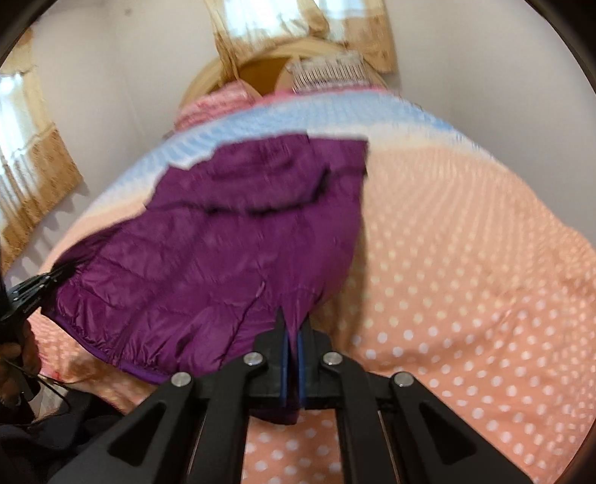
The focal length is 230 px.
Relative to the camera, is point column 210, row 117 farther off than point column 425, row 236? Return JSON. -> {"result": true}
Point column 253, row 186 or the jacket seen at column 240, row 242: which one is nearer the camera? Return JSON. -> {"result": "jacket seen at column 240, row 242"}
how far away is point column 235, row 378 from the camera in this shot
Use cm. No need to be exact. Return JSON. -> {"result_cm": 6}
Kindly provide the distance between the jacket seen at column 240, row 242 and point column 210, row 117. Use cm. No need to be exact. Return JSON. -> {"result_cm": 147}
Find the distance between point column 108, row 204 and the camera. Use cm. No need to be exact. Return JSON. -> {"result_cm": 64}
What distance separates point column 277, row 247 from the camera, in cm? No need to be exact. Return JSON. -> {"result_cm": 22}
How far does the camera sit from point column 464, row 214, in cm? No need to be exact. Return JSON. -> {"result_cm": 25}
